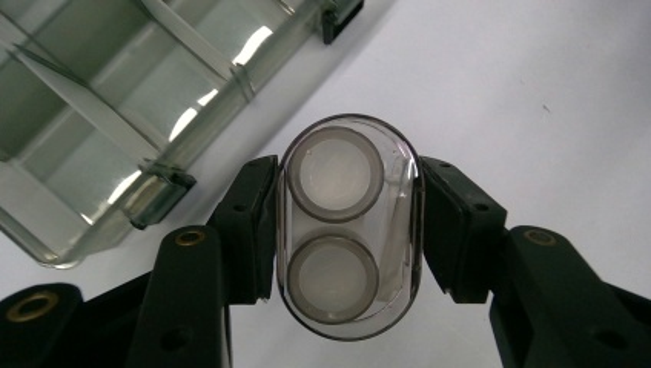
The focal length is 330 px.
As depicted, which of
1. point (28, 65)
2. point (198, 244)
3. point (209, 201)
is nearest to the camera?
point (198, 244)

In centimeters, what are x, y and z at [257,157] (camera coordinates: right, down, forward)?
(-3.4, -1.3, 16.3)

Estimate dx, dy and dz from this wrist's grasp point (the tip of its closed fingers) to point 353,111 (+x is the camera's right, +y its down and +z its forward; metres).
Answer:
(0.004, -0.039, 0.057)

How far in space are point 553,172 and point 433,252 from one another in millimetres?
129

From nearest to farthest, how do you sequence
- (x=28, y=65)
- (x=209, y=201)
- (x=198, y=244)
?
(x=198, y=244), (x=28, y=65), (x=209, y=201)

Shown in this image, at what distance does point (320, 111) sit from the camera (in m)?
0.17

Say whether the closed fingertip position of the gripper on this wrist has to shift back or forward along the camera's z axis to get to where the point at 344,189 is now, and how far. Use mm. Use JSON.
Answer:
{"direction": "back", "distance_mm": 28}

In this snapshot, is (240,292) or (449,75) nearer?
(240,292)

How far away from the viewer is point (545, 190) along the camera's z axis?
0.566 feet

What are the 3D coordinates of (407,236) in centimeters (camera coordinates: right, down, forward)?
(2.1, 1.4, 8.8)

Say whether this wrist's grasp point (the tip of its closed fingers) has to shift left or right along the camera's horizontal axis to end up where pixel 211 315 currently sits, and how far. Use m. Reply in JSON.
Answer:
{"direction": "left", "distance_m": 0.027}

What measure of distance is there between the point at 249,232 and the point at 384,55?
0.437ft

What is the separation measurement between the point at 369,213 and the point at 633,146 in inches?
7.11

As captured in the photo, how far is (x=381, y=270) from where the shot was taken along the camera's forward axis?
0.09 meters

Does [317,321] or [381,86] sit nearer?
[317,321]

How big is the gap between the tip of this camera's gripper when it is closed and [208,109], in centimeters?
6.2

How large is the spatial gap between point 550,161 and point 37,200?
0.26 metres

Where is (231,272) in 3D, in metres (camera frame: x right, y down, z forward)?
(-0.021, 0.019, 0.073)

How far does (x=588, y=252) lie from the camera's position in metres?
0.17

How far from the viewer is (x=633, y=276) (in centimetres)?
17.3

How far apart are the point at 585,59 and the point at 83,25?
9.53 inches

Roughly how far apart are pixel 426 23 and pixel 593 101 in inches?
3.91

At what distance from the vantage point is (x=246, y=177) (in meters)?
0.09

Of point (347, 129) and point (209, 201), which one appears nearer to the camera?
point (347, 129)

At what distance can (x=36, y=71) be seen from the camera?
0.12m

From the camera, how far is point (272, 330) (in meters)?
0.16

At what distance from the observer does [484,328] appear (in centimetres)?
16.6
